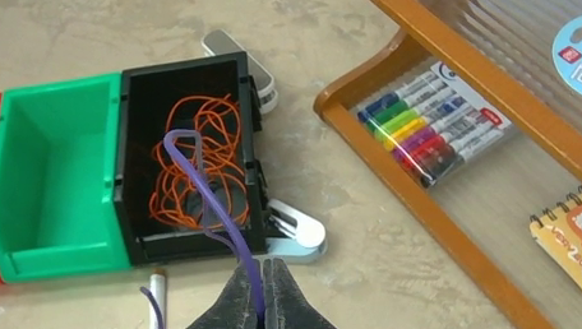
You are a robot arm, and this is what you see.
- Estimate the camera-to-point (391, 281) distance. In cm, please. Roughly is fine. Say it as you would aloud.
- forty-seven centimetres
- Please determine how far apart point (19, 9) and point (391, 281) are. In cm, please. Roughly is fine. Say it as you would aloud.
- fifty-eight centimetres
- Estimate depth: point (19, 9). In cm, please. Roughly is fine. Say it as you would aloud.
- seventy-one centimetres
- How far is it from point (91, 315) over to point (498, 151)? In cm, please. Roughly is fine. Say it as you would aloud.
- forty centimetres
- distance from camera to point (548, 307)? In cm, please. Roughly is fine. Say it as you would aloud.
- forty-four centimetres
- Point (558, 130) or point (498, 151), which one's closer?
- point (558, 130)
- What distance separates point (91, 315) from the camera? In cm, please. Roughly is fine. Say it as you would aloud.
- forty-nine centimetres
